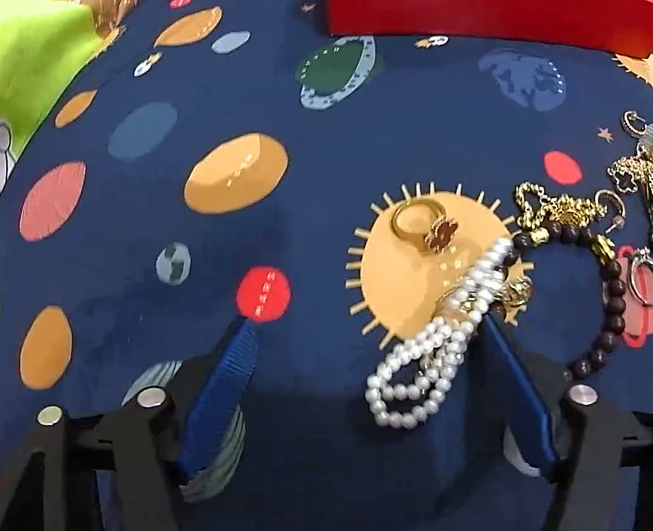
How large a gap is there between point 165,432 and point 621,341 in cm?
14.8

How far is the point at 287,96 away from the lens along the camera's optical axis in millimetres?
178

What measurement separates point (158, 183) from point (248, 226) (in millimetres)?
52

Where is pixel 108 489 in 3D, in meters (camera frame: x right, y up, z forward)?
(-0.078, -0.081, 0.103)

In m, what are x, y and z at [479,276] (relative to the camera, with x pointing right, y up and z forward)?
(0.051, -0.005, 0.122)

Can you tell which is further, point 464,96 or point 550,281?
point 464,96

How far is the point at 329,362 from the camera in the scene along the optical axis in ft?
0.400

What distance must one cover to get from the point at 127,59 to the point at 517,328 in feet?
0.931

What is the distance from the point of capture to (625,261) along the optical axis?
0.411 feet

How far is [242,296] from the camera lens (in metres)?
0.133

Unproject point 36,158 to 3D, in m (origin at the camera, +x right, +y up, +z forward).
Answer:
(-0.182, 0.057, 0.182)

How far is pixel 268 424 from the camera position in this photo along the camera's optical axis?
0.114m

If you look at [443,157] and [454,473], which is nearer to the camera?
[454,473]

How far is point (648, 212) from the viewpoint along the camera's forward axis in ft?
0.436

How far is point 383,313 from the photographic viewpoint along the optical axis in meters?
0.128

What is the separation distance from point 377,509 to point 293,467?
0.028 m

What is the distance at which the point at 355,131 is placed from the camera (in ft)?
0.537

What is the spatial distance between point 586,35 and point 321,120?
0.191m

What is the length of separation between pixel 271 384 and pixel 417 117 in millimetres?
130

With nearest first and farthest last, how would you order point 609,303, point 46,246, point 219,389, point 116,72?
point 219,389 < point 609,303 < point 46,246 < point 116,72

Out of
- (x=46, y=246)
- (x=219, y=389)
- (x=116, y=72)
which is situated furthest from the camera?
(x=116, y=72)

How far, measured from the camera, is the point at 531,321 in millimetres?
121

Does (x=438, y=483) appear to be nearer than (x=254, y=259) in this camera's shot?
Yes
